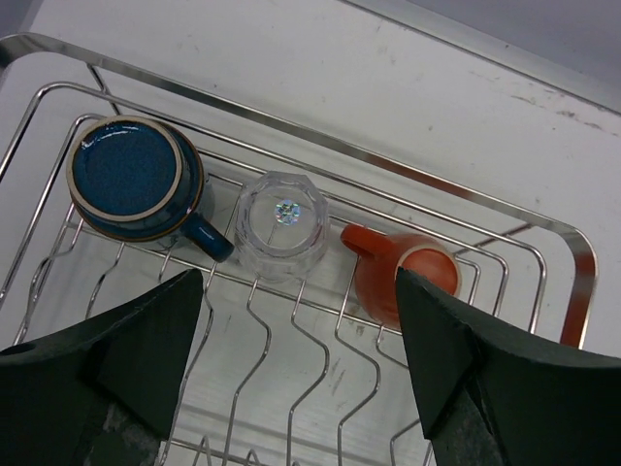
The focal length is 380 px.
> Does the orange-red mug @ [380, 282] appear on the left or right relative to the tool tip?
Looks like right.
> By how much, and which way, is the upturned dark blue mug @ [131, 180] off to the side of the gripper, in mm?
Roughly 75 mm left.
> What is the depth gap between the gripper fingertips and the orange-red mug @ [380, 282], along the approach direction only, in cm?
4.4 cm in the pointing direction.
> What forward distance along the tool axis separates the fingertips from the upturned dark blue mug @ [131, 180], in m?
Around 0.052 m to go.
